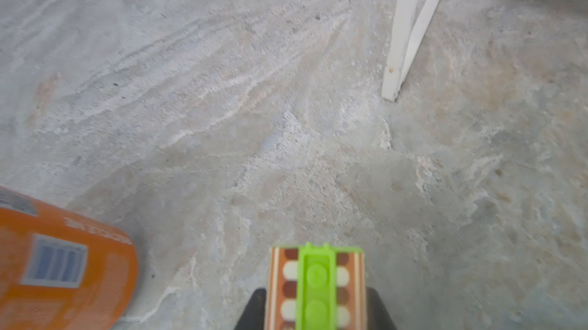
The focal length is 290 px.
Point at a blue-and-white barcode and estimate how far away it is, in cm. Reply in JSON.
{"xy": [57, 257], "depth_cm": 13.5}
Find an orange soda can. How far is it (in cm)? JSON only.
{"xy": [28, 273], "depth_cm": 12.1}
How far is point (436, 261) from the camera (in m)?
0.184
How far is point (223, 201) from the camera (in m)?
0.215
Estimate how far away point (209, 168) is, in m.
0.228
